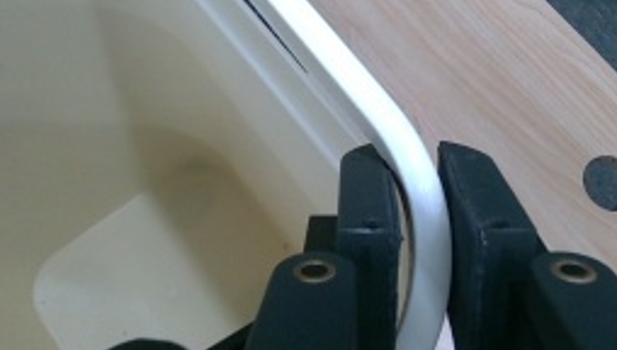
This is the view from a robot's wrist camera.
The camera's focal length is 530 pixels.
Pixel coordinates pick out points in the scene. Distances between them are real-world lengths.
point column 487, row 343 distance from point column 436, row 227: 0.020 meters
far object point column 54, row 305 vs point column 487, row 343: Point column 54, row 305
which nearer point column 436, row 227 vs point column 234, row 290: Point column 436, row 227
point column 183, row 253 depth value: 0.350 meters
camera-to-point column 450, row 246 distance: 0.087 meters
point column 25, row 251 depth estimate: 0.318 meters
